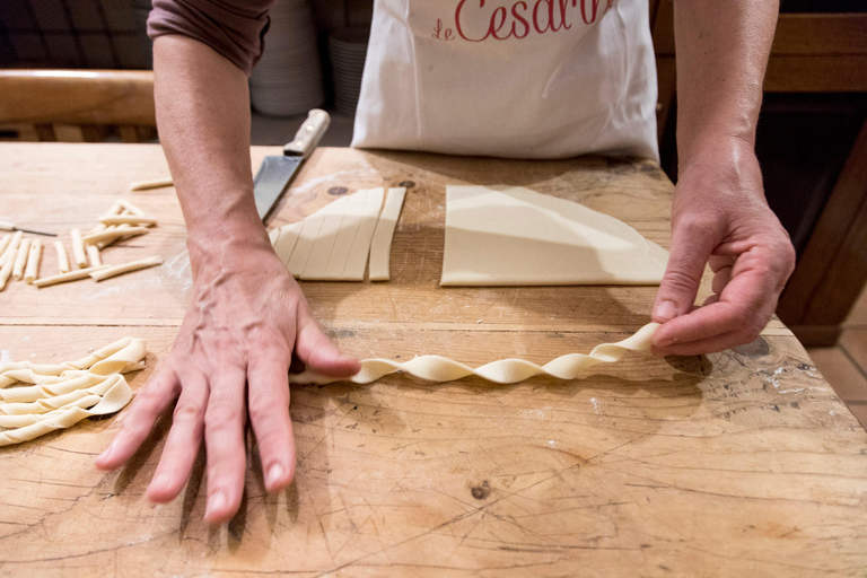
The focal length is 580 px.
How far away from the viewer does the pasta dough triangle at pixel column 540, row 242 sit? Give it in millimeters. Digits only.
501
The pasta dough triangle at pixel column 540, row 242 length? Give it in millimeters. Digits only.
191
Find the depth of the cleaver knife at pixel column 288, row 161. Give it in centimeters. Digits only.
61.0
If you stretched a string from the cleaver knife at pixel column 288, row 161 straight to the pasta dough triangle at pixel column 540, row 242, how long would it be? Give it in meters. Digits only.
0.285
